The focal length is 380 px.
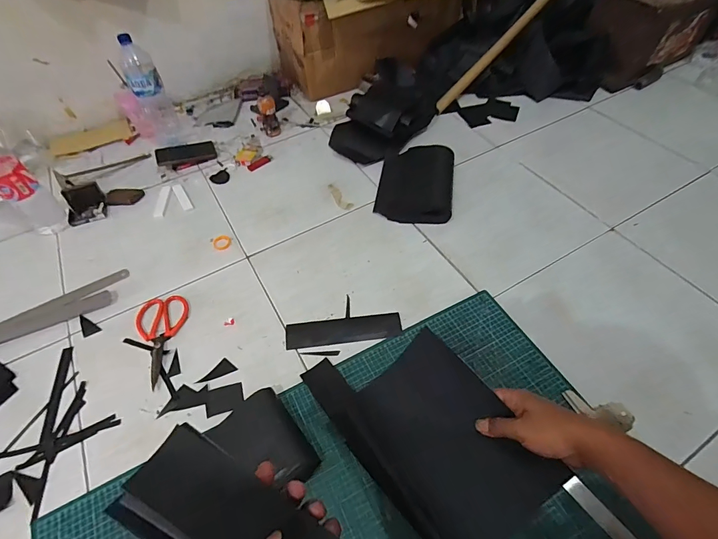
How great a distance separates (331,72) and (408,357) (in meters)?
1.11

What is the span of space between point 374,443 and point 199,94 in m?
1.42

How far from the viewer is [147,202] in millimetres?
1047

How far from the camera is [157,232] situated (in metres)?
0.98

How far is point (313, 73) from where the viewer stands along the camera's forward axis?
1275mm

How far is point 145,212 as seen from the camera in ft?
3.36

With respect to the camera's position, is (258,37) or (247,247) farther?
(258,37)

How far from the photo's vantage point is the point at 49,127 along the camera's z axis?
123.3 cm

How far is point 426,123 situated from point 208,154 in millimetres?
700

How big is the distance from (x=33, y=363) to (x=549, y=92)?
1.57m

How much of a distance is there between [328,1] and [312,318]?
37.33 inches

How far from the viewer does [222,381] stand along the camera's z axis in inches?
28.80

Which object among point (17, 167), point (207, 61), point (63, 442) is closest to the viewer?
point (63, 442)

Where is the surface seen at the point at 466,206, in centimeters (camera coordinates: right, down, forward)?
(27.2, -16.0, 96.5)

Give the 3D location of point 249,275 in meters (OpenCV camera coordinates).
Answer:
(-0.252, 0.013, 0.876)

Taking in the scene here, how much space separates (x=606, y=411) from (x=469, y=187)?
60.1cm

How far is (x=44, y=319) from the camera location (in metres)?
0.84

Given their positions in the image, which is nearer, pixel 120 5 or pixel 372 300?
pixel 372 300

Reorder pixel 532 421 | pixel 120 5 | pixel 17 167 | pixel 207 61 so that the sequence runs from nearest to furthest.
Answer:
pixel 532 421, pixel 17 167, pixel 120 5, pixel 207 61

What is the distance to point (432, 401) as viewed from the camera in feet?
1.73

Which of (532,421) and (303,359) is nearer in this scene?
(532,421)

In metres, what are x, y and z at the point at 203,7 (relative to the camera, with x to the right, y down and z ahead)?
(-0.499, -0.843, 1.220)

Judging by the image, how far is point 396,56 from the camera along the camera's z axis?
1327mm
